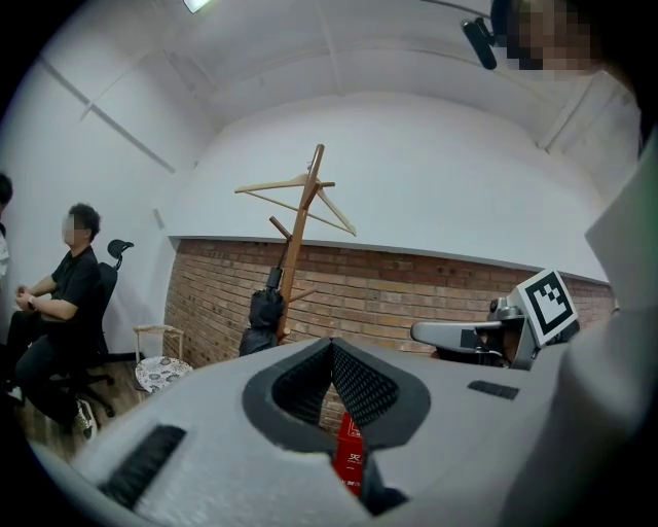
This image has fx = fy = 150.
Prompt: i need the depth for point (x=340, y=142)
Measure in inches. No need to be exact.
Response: 36

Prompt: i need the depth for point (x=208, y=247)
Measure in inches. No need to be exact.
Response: 45

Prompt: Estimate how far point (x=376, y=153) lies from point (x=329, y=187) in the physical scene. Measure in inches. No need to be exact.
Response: 15

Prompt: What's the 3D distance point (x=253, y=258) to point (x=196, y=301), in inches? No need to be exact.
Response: 27

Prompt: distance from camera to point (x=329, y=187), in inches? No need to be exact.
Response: 33

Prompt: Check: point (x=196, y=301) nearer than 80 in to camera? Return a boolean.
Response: true

